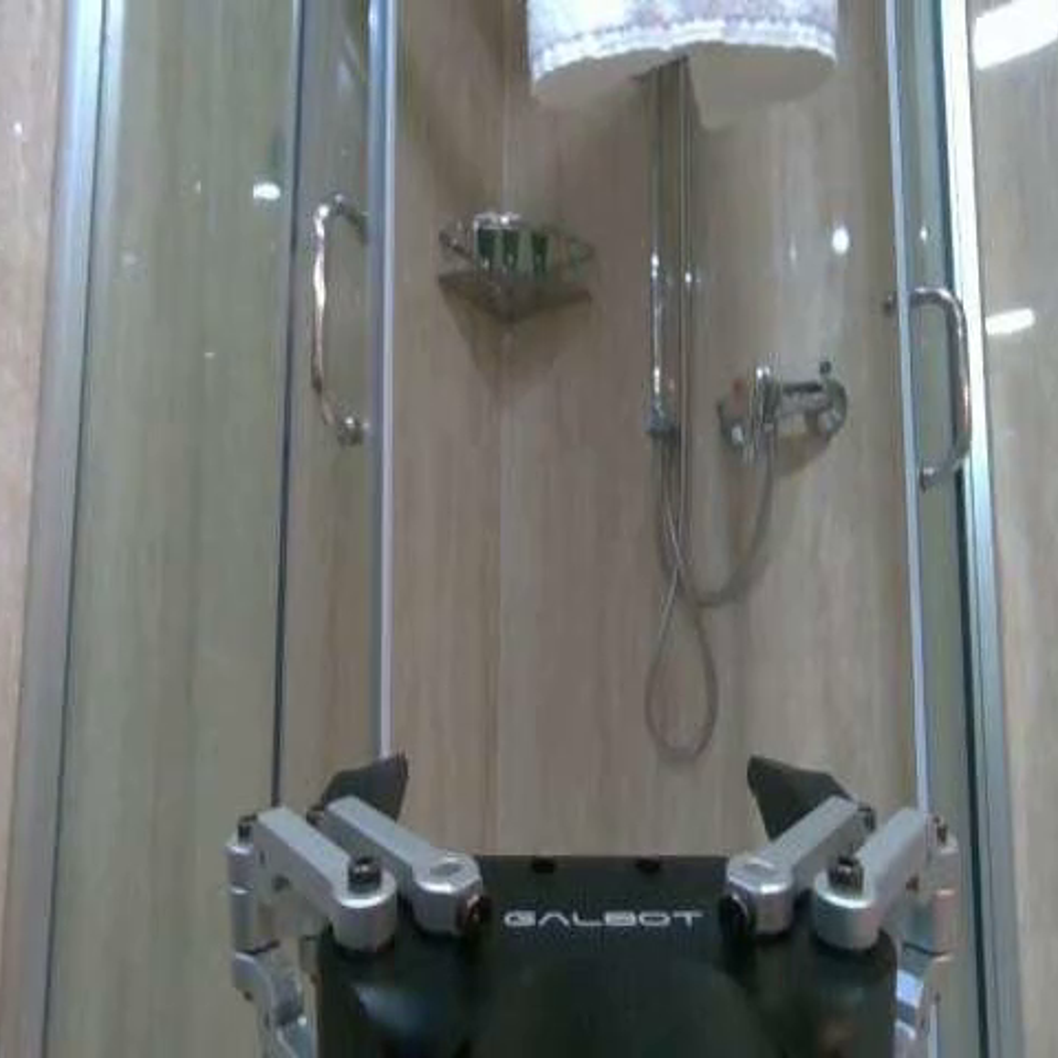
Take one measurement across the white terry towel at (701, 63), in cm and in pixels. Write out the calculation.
Physical span ≈ 21.2 cm
Edges: (532, 63), (834, 63)
Apparent span = 834 − 532 = 302 px
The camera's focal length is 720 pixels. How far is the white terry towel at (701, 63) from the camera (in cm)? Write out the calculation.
Distance = focal length × physical span ÷ apparent span = 720 × 21.2 ÷ 302 = 50.5 cm
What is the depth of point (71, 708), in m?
0.701
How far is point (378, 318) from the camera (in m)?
0.575
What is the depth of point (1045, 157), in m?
0.995
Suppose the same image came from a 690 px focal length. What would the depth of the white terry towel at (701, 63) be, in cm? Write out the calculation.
Distance = focal length × physical span ÷ apparent span = 690 × 21.2 ÷ 302 = 48.4 cm
